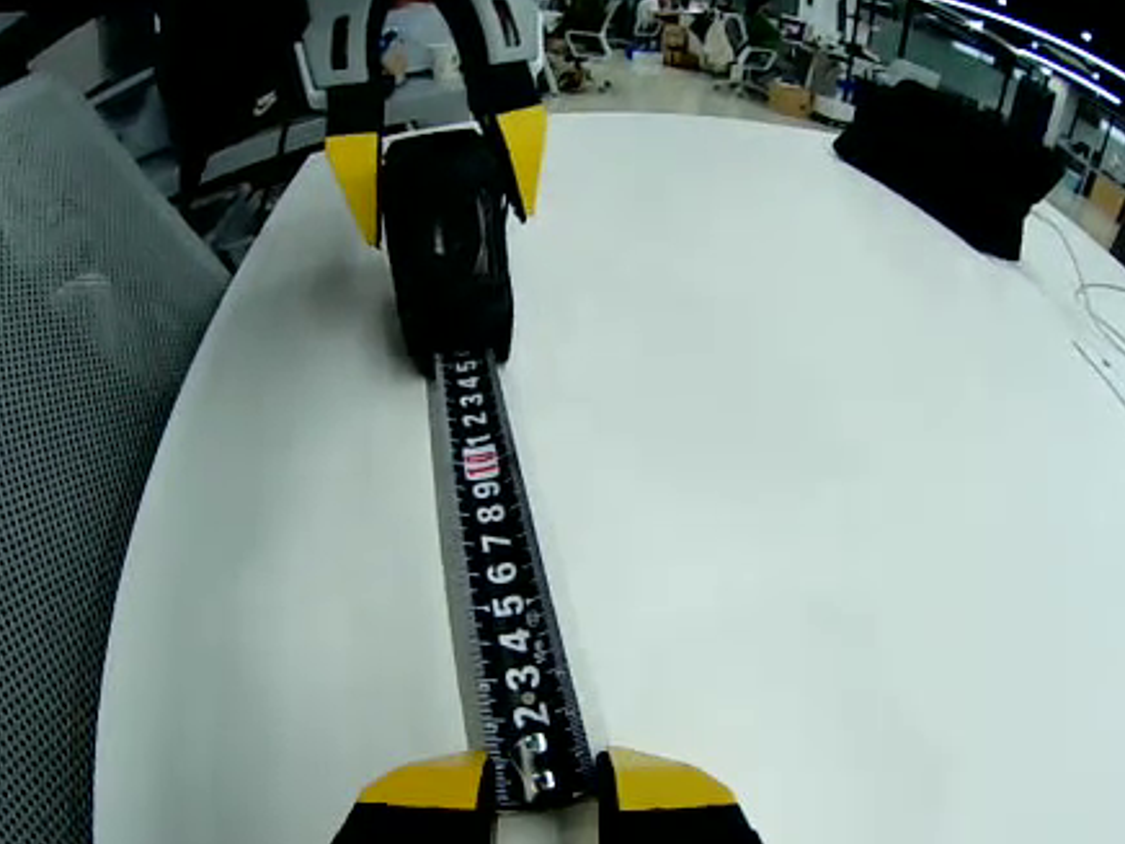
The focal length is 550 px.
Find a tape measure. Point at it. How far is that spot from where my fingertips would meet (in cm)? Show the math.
Where the fingertips would meet: pixel (546, 749), depth ≈ 12.5 cm
Tape measure: pixel (530, 721), depth ≈ 12.0 cm
Ahead = object depth - fingertip depth = 12.0 - 12.5 = -0.5 cm
Right of the fingertips ≈ -0.4 cm
Down from the fingertips ≈ -1.0 cm
Straight-line distance = √(ahead² + right² + down²) = √((-0.5)² + (-0.4)² + (-1.0)²) = 1.2 cm
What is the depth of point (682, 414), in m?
0.20
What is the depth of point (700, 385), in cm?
20.6
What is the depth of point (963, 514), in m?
0.16
